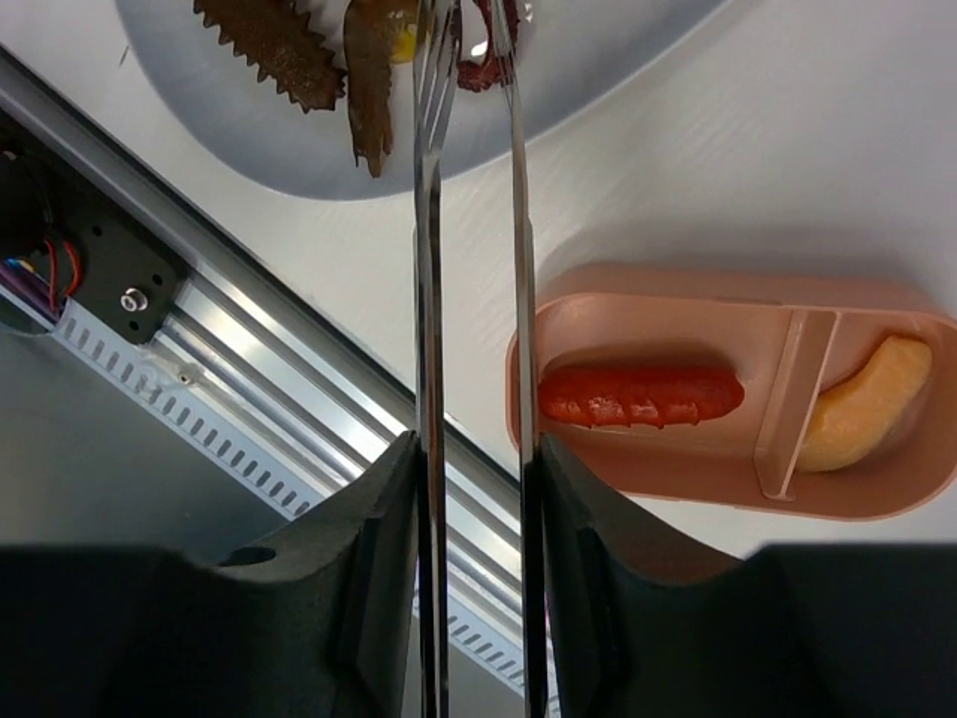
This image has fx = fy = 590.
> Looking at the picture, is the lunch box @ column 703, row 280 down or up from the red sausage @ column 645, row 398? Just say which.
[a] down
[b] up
b
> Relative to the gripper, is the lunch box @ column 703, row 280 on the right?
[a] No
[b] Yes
b
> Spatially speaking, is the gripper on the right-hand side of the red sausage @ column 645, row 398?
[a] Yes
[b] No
b
